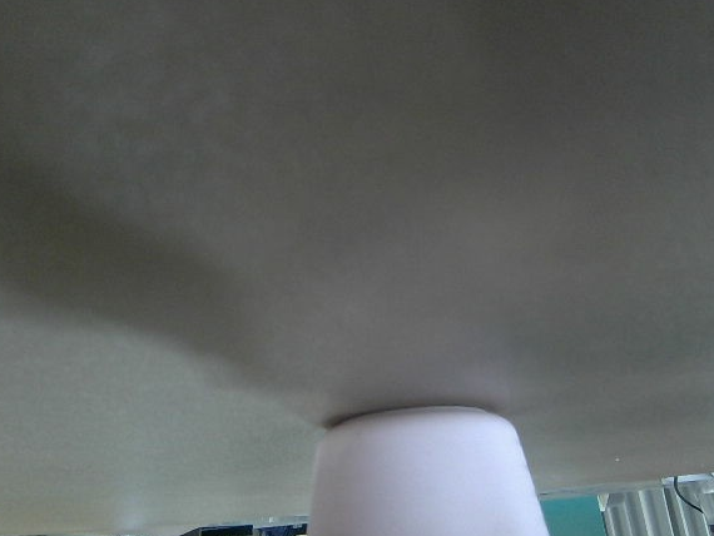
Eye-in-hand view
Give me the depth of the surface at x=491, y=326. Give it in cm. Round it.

around 8cm

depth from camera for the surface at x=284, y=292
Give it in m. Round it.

around 0.07m

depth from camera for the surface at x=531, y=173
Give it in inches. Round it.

around 2in

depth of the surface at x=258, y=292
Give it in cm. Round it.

around 7cm

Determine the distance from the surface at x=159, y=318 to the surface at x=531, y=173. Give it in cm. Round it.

around 5cm

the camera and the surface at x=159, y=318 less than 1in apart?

no

